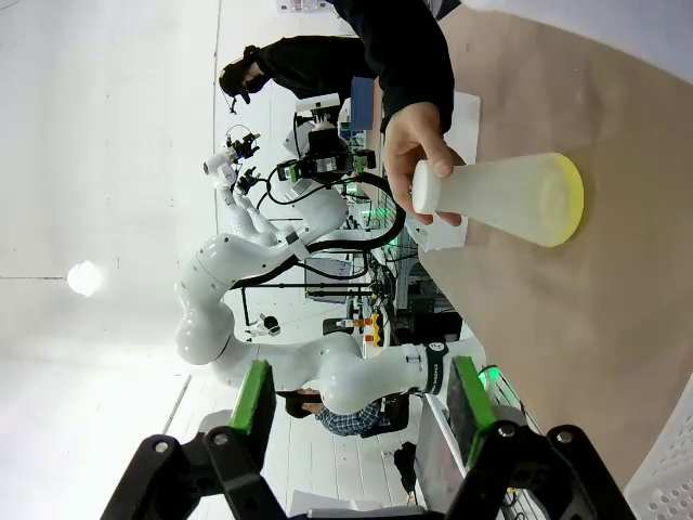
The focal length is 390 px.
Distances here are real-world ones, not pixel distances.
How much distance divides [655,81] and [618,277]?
17.9cm

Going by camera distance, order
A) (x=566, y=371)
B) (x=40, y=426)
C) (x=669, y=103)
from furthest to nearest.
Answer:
(x=40, y=426) → (x=566, y=371) → (x=669, y=103)

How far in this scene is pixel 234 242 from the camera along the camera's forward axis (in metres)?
0.793

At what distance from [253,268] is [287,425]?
2.749 m

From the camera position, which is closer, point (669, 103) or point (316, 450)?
point (669, 103)

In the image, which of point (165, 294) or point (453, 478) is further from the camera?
point (165, 294)

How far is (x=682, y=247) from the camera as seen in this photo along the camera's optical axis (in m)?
0.219

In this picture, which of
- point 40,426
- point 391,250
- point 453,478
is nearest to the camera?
point 453,478

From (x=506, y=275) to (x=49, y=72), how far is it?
536.9cm

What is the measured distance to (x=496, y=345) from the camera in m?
0.552

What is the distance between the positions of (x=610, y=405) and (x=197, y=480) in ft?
1.181

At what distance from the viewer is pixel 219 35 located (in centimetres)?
364.9

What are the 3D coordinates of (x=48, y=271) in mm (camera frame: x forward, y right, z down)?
(4027, -3926, 74)

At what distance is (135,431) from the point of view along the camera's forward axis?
290.8 centimetres

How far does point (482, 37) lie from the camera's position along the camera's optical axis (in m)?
0.553

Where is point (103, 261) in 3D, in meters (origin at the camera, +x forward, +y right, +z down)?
(4.171, -3.036, -0.051)

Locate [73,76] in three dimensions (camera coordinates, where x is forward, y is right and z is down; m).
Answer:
(3.446, -3.314, -2.271)

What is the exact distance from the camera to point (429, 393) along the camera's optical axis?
88.0cm

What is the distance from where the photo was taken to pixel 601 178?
0.318 m

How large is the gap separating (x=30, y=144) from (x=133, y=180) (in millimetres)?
1630

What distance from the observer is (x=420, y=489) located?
1158 mm

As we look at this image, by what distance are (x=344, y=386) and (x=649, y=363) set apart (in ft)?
2.025
